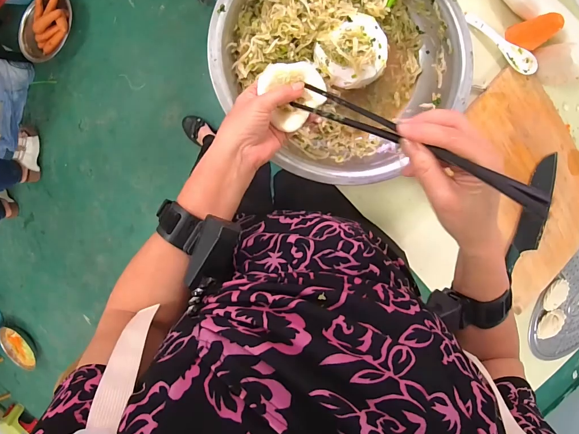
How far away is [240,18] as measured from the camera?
39.2cm

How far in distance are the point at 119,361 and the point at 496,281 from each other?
1.036ft

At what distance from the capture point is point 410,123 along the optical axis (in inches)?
9.14

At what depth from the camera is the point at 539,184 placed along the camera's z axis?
48.5cm

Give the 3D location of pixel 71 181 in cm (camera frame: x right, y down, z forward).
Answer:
(-87.4, -12.8, 121.3)

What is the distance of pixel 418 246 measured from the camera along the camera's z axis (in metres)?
0.527

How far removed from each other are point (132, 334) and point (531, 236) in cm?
60.1

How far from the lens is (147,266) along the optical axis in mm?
317

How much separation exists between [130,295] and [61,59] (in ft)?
4.230

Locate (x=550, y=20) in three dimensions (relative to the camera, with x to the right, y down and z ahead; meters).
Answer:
(0.374, -0.257, 0.328)

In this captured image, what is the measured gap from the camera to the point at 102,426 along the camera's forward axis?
0.158 m

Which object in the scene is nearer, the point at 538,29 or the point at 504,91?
the point at 538,29

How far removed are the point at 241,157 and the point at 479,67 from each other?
1.346 feet

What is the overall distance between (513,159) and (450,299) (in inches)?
12.44

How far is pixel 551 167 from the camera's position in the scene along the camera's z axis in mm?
478

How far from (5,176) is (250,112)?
1.273 meters

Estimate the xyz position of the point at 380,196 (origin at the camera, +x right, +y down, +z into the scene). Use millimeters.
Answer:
(136, -30, 511)

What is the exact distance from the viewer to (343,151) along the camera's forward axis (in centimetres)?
46.0

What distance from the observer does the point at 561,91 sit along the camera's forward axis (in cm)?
45.9
